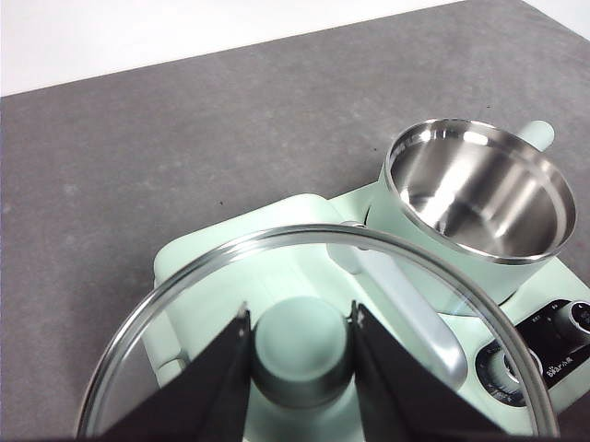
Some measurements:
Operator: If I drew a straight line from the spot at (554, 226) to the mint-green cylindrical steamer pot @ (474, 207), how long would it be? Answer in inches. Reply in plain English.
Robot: Straight-line distance, the spot at (554, 226) to the mint-green cylindrical steamer pot @ (474, 207): 3.1 inches.
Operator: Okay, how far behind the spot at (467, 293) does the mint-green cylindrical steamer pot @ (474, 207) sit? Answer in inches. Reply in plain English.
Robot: The mint-green cylindrical steamer pot @ (474, 207) sits deeper in the scene than the spot at (467, 293), by 9.8 inches.
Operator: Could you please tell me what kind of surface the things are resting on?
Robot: A dark grey-brown tabletop
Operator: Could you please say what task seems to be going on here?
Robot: The gripper seems to be moving a round glass lid by its knob, either onto or away from a pot.
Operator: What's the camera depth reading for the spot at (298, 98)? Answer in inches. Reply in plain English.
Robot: From the viewpoint of this photo, the spot at (298, 98) is 24.3 inches away.
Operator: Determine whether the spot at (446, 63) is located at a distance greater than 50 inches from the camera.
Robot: No.
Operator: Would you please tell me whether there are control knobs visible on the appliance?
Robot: Yes, there are.
